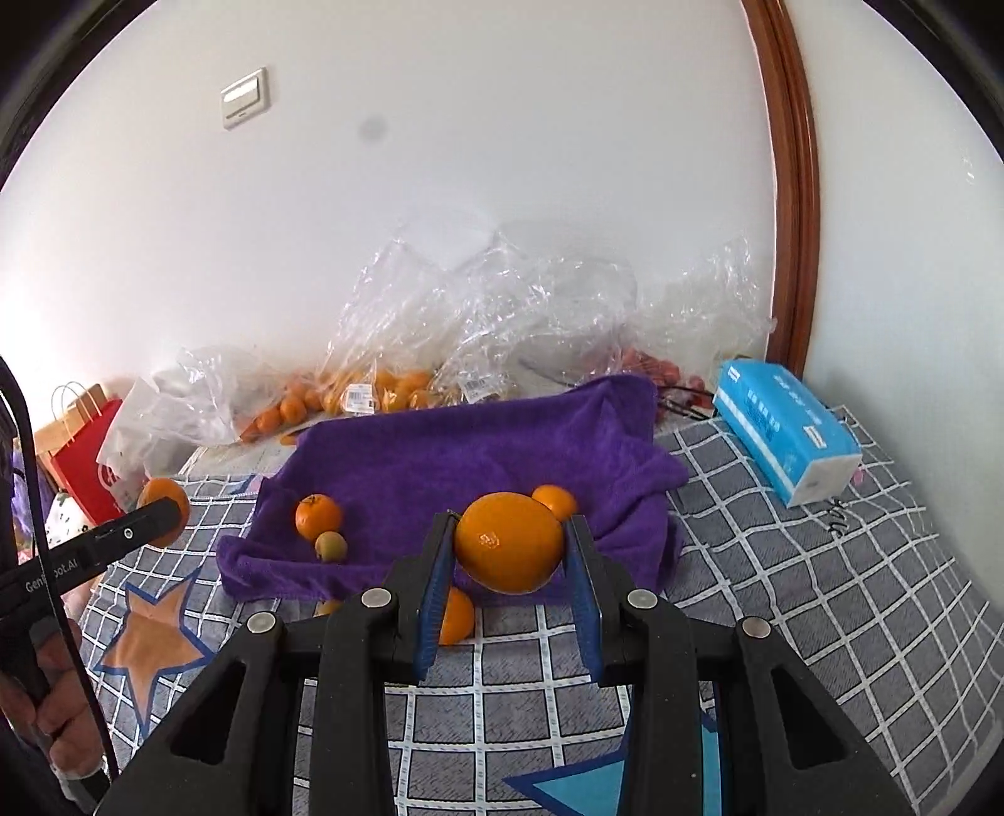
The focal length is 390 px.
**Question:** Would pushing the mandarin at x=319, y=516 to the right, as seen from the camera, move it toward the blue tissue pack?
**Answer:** yes

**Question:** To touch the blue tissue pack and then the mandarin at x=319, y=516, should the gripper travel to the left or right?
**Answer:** left

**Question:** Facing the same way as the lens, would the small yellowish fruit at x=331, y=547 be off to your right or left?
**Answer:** left

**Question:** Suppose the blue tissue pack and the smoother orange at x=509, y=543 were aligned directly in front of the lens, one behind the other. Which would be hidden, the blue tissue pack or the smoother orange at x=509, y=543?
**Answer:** the blue tissue pack

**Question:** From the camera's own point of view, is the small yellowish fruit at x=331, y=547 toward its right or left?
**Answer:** left

